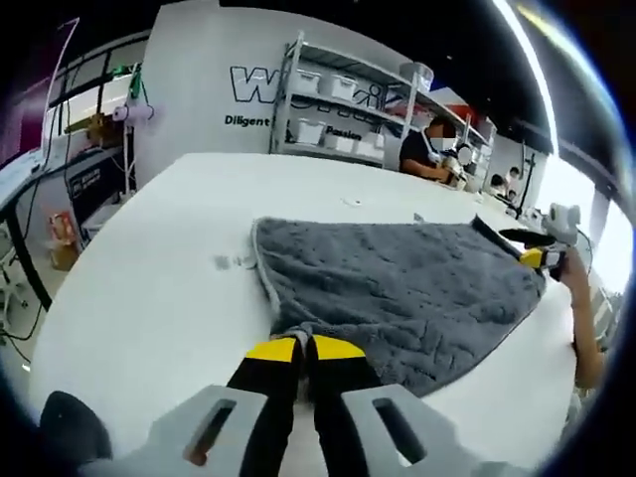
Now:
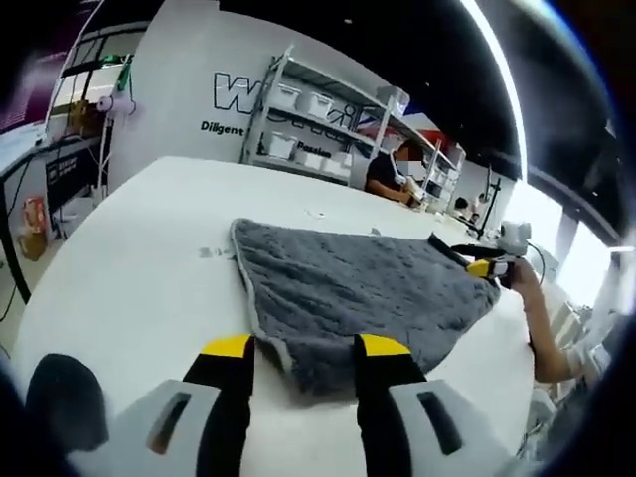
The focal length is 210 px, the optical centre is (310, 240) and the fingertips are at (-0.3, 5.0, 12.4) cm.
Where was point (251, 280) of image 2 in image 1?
[276, 292]
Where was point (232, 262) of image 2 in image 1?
[252, 273]
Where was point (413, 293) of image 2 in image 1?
[467, 294]
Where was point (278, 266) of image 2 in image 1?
[308, 275]
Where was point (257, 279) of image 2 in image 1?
[283, 293]
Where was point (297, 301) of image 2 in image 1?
[332, 319]
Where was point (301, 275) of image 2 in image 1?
[336, 285]
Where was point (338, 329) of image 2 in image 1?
[383, 344]
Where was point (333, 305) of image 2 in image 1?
[376, 320]
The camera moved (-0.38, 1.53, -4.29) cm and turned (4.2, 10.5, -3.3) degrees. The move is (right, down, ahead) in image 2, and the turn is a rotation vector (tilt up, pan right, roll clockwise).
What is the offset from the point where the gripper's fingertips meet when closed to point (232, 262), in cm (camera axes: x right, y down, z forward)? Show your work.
Match in image 1: (252, 273)
Lens distortion: too large to triangulate
Depth by eye ≈ 22.2 cm
Right of the camera ≈ -8.8 cm
Down from the camera ≈ 2.5 cm
Offset = (right, down, depth) - fingertips = (-8.8, 2.5, 22.2) - (-0.3, 5.0, 12.4) = (-8.5, -2.5, 9.8) cm
Is that point where the fingertips would close? no
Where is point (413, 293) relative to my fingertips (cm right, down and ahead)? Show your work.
Match in image 1: (467, 294)
Lens distortion: too large to triangulate
Depth by eye ≈ 26.9 cm
Right of the camera ≈ 14.8 cm
Down from the camera ≈ 7.6 cm
Offset = (right, down, depth) - fingertips = (14.8, 7.6, 26.9) - (-0.3, 5.0, 12.4) = (15.1, 2.6, 14.5) cm
Is that point where the fingertips would close? no
